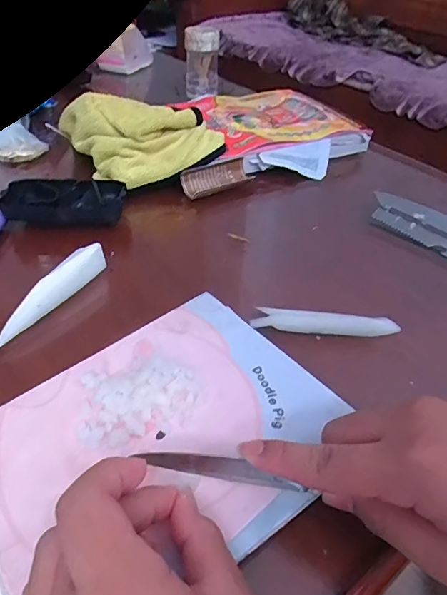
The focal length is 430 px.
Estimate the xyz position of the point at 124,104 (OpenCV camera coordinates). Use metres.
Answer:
(-0.109, -0.212, 0.471)

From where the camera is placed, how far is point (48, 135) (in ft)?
1.96

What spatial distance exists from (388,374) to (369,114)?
35.68 inches

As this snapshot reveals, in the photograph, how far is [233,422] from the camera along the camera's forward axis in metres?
0.25

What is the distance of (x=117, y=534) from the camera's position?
0.14 meters

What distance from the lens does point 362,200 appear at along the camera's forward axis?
0.45 metres

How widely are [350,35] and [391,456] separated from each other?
5.198 feet

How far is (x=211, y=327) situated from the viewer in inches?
12.03

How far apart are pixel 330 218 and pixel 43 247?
28.1 cm

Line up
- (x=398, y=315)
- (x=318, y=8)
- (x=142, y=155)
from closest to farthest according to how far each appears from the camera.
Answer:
(x=398, y=315) → (x=142, y=155) → (x=318, y=8)

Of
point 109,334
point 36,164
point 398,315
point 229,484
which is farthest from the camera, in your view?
point 36,164

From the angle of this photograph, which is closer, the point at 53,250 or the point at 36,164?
the point at 53,250

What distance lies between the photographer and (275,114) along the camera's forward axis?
57.0cm

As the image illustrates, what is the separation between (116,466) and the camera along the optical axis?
0.581 ft

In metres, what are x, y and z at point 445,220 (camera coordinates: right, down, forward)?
(0.215, -0.075, 0.413)

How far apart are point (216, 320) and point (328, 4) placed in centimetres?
156.5

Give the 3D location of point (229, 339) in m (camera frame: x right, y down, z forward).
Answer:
(0.004, 0.030, 0.299)

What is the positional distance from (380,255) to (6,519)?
1.187 feet

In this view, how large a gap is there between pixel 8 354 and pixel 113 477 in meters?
0.17

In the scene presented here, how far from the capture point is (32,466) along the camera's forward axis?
0.745 feet

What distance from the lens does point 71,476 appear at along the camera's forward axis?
0.22 meters

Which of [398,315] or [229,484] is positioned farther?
[398,315]

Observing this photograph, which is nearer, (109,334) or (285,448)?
(285,448)
